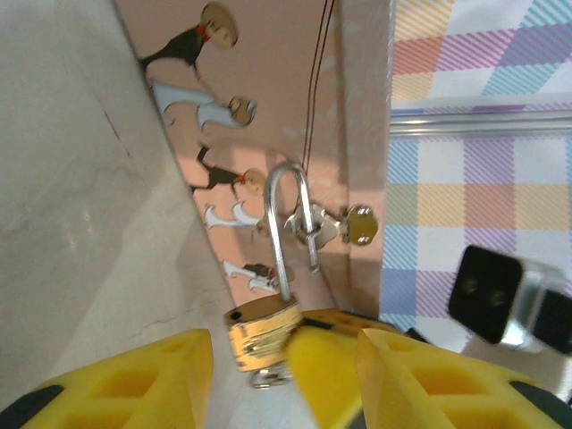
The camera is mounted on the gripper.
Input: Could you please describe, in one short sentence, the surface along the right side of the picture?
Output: It is covered in a pastel checked pattern.
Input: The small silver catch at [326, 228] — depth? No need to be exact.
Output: 15 cm
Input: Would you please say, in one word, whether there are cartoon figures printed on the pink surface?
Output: Yes
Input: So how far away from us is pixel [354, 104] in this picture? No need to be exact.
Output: 11 cm
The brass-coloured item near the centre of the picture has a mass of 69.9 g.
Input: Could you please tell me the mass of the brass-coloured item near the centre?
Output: It is 69.9 g.
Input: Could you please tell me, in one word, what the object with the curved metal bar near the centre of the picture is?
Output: Padlock
